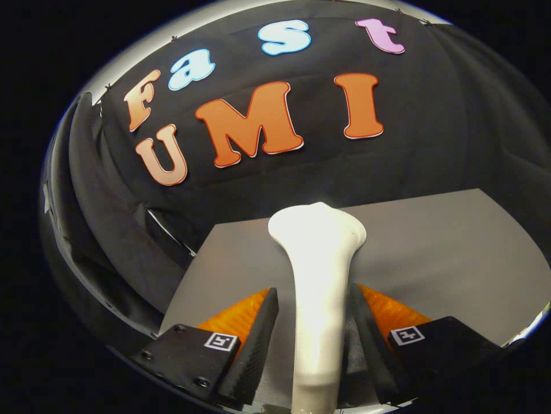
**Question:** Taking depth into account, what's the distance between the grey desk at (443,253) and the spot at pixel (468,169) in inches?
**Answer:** The distance from the grey desk at (443,253) to the spot at pixel (468,169) is 38 inches.

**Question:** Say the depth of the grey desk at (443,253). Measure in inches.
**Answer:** The grey desk at (443,253) lies at roughly 6 inches from the camera.

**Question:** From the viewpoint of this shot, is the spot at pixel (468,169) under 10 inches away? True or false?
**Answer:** false

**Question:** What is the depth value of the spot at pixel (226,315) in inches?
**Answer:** The spot at pixel (226,315) sits 4 inches from the camera.

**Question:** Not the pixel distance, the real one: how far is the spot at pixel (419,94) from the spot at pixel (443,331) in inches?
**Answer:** The direct distance between the spot at pixel (419,94) and the spot at pixel (443,331) works out to 37 inches.

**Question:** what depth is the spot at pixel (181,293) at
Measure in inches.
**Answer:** The spot at pixel (181,293) is at a depth of 8 inches.

